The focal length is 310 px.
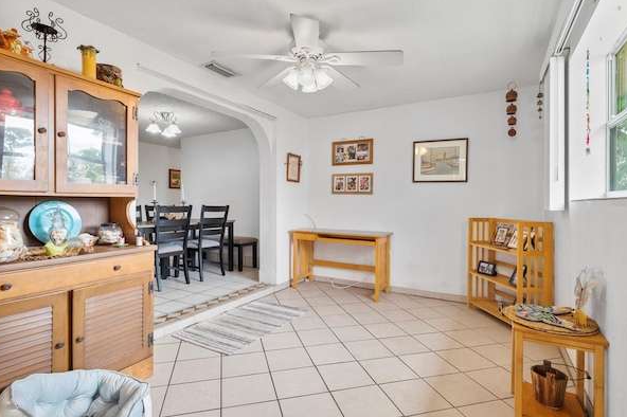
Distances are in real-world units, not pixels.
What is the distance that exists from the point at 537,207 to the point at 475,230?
2.02 feet

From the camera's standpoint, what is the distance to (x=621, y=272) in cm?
127

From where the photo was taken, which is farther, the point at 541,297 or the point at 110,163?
the point at 541,297

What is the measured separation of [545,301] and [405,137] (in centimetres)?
223

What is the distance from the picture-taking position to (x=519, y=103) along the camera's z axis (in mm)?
3252

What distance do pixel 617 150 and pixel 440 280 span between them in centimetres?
237

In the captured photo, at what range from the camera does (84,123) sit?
1726 mm

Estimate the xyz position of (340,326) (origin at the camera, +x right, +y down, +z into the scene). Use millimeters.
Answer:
(246, 1078, 2878)

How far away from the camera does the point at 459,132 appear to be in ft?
11.8

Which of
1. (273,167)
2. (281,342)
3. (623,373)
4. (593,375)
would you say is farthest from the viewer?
(273,167)

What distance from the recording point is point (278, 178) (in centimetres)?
392

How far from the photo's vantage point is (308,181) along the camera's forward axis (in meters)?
4.56

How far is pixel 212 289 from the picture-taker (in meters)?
3.70

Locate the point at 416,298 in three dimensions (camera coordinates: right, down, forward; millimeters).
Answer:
(1220, 1066, 3719)

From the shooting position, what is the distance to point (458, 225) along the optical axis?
3617 mm

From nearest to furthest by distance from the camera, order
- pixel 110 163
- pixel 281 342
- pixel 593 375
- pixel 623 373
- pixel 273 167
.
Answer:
pixel 623 373 < pixel 593 375 < pixel 110 163 < pixel 281 342 < pixel 273 167

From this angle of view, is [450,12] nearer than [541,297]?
Yes

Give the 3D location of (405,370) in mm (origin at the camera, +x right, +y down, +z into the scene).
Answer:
(615, 1091, 2125)

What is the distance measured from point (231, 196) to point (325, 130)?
2.13 m

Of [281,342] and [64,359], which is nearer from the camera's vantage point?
[64,359]

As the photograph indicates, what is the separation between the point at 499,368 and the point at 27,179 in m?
2.99

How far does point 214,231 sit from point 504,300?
3610mm

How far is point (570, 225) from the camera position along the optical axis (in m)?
2.07
